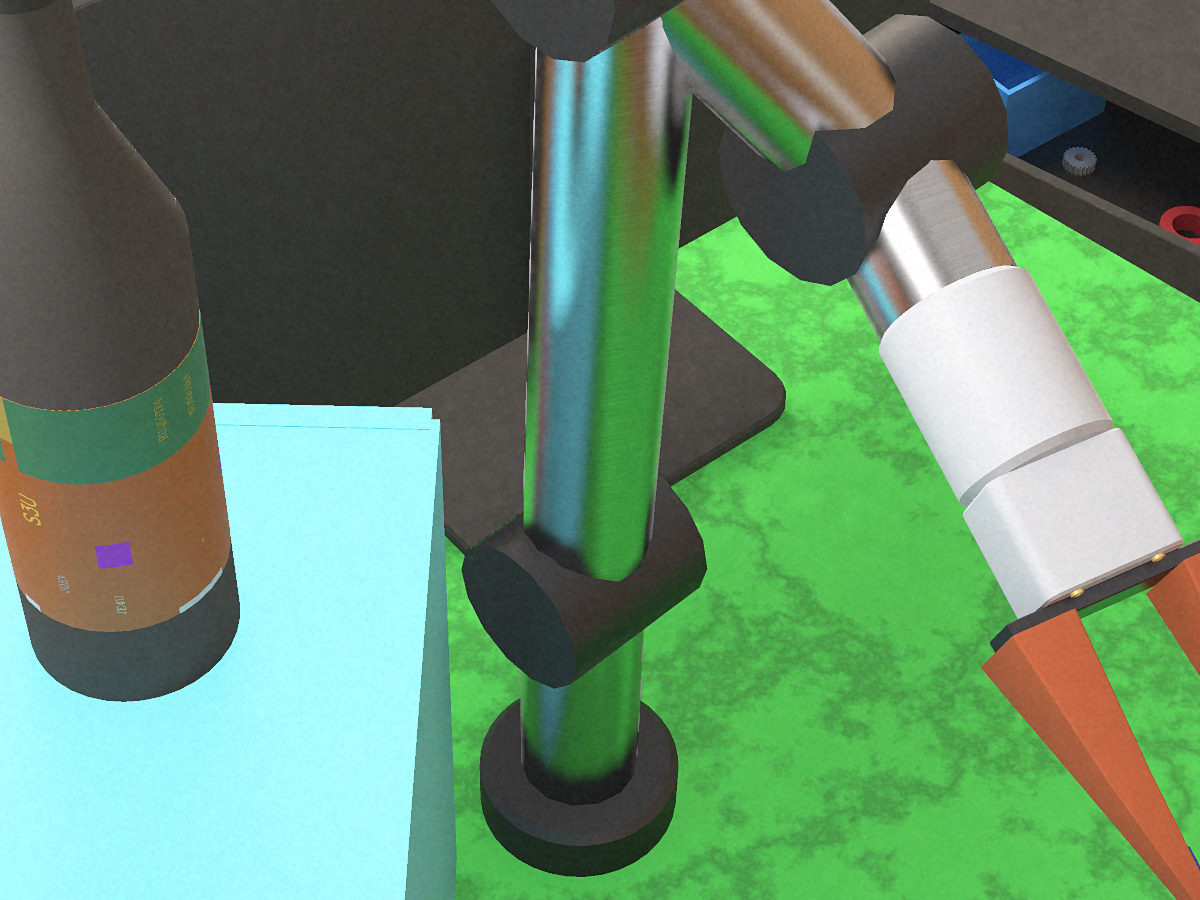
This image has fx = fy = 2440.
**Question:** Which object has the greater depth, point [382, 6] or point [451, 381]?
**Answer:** Point [451, 381].

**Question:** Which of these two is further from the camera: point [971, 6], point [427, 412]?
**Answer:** Point [971, 6].

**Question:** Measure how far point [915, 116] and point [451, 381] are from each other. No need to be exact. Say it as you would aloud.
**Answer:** Five hundred fifty-three millimetres.

